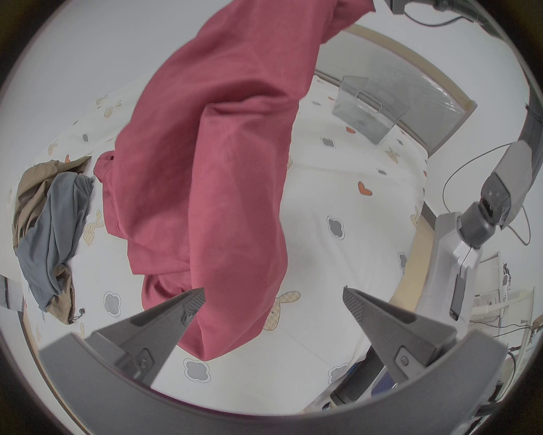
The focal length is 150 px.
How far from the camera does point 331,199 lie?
288mm

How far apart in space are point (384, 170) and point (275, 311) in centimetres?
46.9

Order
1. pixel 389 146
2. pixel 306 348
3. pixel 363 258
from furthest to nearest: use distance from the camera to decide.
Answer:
pixel 389 146
pixel 363 258
pixel 306 348

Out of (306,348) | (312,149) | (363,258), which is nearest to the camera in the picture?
(306,348)

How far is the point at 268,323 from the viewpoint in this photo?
18.8 cm

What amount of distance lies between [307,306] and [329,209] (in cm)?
18.0

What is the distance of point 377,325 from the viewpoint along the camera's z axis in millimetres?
52

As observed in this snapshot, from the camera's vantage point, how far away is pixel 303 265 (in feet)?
0.749

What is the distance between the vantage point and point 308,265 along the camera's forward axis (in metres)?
0.229

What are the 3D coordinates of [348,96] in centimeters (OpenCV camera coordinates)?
(25.3, -39.9, 36.3)

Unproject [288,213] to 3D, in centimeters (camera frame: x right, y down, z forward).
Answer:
(3.0, -0.9, 26.3)

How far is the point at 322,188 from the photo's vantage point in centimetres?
29.6

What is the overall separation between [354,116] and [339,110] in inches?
2.39

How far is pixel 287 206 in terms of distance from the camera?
0.268 m

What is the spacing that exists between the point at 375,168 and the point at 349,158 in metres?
0.093

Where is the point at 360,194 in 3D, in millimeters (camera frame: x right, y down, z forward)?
(206, -56, 307)

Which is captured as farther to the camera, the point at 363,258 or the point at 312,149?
the point at 312,149

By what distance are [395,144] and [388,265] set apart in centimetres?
52.8

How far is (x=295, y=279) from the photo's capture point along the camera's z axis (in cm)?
21.8

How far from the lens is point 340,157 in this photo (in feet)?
1.146

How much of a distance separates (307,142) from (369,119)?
25.6 centimetres

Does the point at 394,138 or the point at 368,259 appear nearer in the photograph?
the point at 368,259

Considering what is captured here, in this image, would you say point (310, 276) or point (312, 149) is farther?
point (312, 149)
